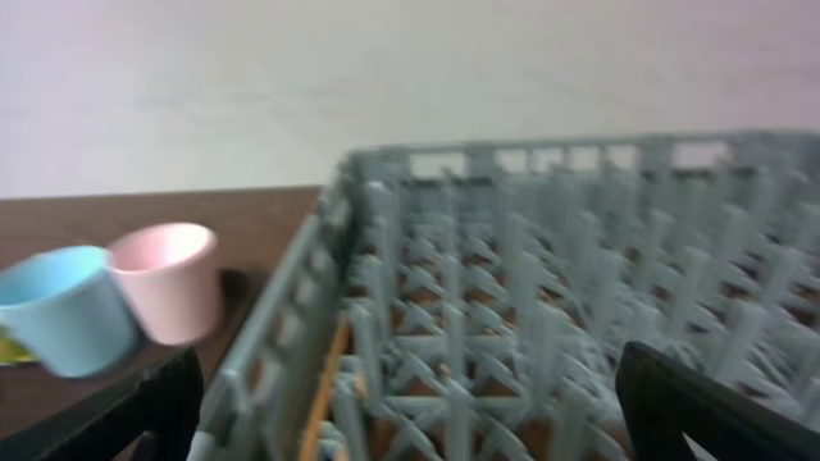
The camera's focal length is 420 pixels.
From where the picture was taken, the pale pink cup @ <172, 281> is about 31.1 cm away.
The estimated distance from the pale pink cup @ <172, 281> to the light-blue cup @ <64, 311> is 7.1 cm.
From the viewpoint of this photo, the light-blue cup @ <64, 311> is 29.1 cm away.
